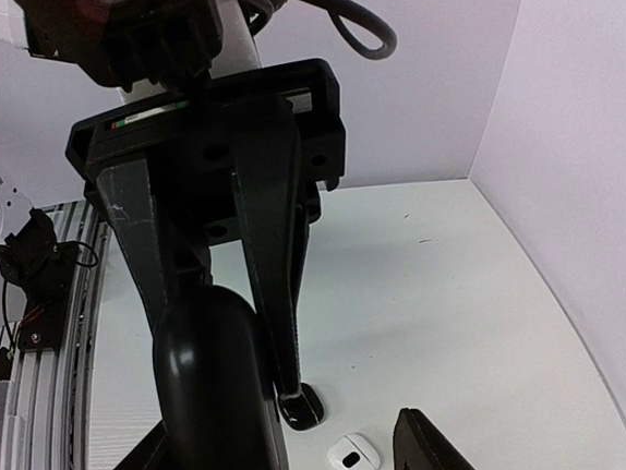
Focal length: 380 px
(1) How much distance separates the camera from the spot at pixel [247, 438]?
Solution: 7.1 cm
(2) How much distance separates the camera from the spot at pixel [254, 97]?
Solution: 11.6 cm
(3) How much distance separates the camera from the spot at pixel [254, 246]?
Solution: 9.9 cm
